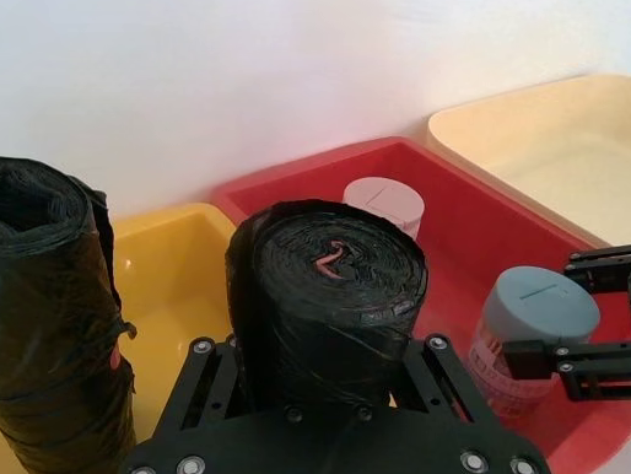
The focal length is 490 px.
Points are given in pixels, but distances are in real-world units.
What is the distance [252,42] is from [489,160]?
34.3 centimetres

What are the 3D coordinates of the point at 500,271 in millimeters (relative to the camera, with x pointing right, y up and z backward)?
(138, -26, -362)

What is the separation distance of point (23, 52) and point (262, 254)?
0.170 metres

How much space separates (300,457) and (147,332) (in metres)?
0.209

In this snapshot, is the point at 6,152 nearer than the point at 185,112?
Yes

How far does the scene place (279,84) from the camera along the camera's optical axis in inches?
12.65

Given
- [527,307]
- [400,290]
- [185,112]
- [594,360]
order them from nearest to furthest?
1. [400,290]
2. [594,360]
3. [527,307]
4. [185,112]

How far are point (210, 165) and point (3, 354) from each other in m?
0.203

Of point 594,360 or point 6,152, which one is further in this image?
point 6,152

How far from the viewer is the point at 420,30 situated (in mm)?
388

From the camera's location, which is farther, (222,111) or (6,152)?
(222,111)

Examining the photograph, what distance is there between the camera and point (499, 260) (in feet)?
1.184

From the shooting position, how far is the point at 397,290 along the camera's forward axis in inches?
4.88

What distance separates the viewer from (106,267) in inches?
5.61

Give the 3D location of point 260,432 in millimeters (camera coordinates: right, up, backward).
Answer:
(-13, -48, -115)

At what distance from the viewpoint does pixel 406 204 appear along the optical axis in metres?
0.309

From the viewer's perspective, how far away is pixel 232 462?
10.8 cm

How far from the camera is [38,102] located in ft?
0.746

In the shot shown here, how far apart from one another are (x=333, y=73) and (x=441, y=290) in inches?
7.07

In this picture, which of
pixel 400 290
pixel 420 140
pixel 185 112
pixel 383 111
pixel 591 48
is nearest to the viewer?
pixel 400 290

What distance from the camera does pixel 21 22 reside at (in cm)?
20.8

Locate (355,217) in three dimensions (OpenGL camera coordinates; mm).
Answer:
(12, 5, -144)

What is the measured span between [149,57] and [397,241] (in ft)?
0.607
